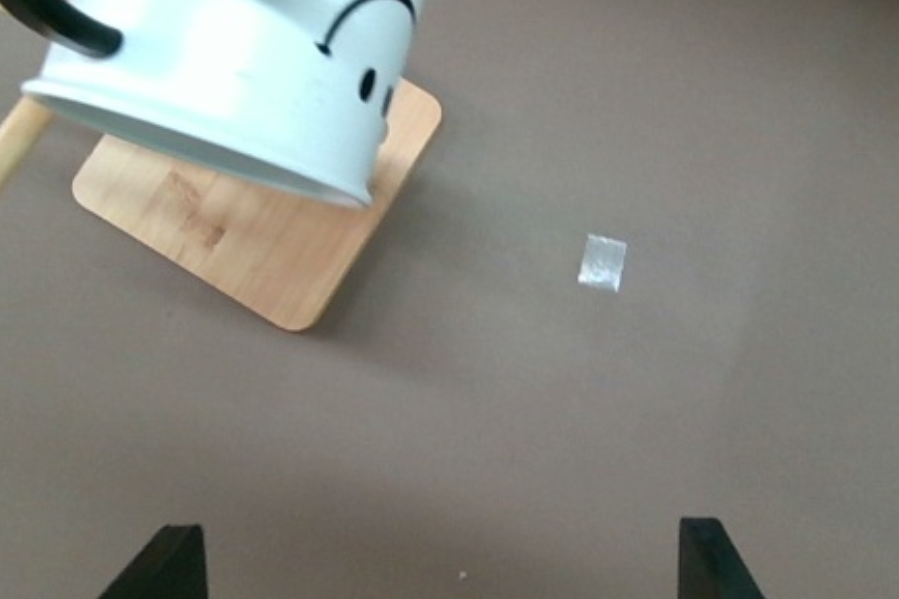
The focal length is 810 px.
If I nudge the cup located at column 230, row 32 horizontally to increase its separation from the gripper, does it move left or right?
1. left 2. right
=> 1
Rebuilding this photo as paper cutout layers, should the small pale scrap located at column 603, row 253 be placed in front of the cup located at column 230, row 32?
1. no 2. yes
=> 1
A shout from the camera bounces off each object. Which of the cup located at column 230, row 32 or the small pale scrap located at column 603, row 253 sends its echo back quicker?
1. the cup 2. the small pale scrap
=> 1
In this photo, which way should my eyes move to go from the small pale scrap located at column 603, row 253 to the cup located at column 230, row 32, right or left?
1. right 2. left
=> 2
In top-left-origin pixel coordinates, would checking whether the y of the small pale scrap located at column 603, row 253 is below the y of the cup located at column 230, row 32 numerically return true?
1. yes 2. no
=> 2
